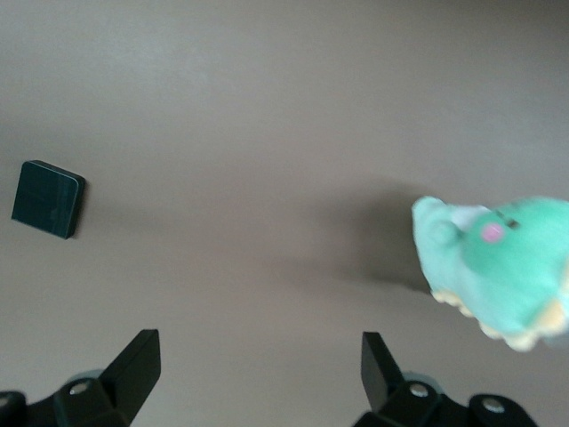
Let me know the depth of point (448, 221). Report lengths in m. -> around 0.35 m
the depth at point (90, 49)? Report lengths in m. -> around 0.40 m
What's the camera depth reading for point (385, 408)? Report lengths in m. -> around 0.10 m
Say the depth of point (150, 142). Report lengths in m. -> around 0.42 m
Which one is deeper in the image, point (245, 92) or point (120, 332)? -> point (120, 332)
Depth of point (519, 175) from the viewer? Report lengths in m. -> around 0.43 m
